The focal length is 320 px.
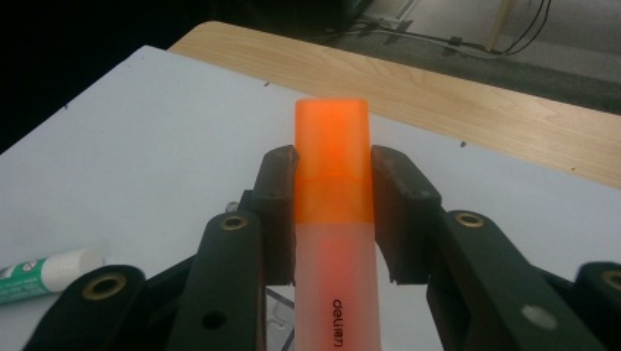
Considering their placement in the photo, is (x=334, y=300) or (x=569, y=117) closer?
(x=334, y=300)

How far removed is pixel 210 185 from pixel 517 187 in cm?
24.0

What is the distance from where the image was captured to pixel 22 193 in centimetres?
29.3

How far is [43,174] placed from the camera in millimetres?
303

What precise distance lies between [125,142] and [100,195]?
0.061 meters

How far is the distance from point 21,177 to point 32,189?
0.083ft

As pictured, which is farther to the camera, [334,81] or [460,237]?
[334,81]

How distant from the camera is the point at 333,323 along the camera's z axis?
0.080 metres

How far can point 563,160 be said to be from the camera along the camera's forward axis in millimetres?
261

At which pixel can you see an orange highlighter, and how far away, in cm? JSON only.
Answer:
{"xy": [331, 182], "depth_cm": 8.7}

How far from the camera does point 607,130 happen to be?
0.272 m

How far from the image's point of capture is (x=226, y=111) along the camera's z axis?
320 millimetres

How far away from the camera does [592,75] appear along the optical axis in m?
1.186

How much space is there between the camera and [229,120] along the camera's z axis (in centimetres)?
31.3

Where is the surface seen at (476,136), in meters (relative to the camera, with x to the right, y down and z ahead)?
(0.151, -0.035, 0.287)

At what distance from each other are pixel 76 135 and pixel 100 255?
0.160 m

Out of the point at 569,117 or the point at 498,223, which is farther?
the point at 569,117

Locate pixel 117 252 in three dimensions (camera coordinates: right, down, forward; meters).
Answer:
(-0.148, 0.060, 0.244)
